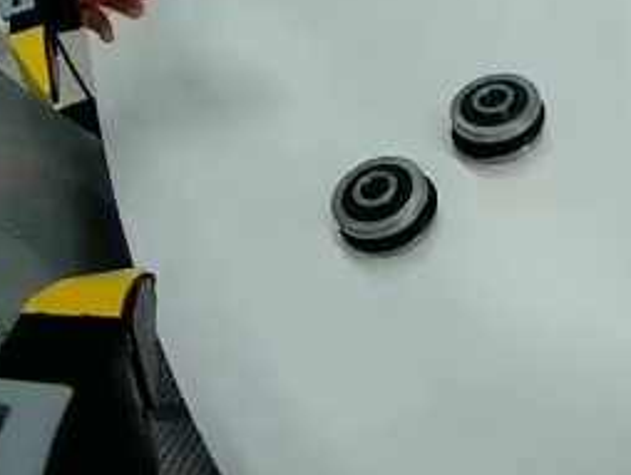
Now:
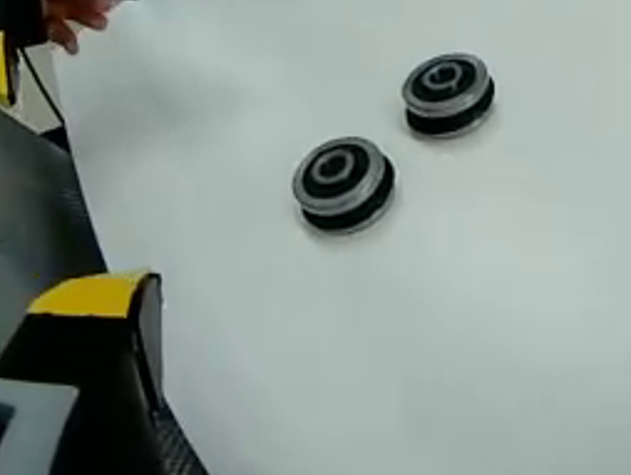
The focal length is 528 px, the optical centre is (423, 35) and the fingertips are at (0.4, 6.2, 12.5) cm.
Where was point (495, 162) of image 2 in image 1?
[542, 188]
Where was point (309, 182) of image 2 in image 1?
[349, 203]
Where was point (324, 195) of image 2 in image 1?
[364, 218]
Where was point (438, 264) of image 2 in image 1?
[474, 285]
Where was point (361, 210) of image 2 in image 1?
[402, 234]
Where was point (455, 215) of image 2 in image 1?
[497, 238]
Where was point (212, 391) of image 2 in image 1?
[230, 394]
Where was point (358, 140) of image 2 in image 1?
[402, 160]
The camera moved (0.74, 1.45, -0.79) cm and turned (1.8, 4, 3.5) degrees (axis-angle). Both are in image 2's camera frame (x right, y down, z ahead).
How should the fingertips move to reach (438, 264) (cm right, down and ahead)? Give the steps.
Same point in image 1: (474, 285)
Lens distortion: too large to triangulate
Depth by eye ≈ 18.2 cm
Right of the camera ≈ 0.6 cm
Down from the camera ≈ 8.5 cm
Offset = (right, down, depth) - fingertips = (0.6, 8.5, 18.2) - (0.4, 6.2, 12.5) = (0.2, 2.3, 5.7) cm
Between the fingers? no
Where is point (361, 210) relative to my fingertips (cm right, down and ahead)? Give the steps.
Same point in image 1: (402, 234)
Lens distortion: small
Without the rotation = (402, 234) rotated by (-1.8, -4, -3.5) degrees = (377, 256)
Shift in y = 256 - 210 = 46 px
Pixels from centre = 256 - 35 = 221 px
Depth = (focal length * move down - pixels from centre * move ahead) / shift = (528 * 1.45 - 221 * (-0.79)) / 46 = (765.6 - (-174.59)) / 46 = 940.19 / 46 = 20.4 cm
Right of the camera ≈ -2.5 cm
Down from the camera ≈ 7.1 cm
Offset = (right, down, depth) - fingertips = (-2.5, 7.1, 20.4) - (0.4, 6.2, 12.5) = (-2.9, 0.9, 7.9) cm
Between the fingers? no
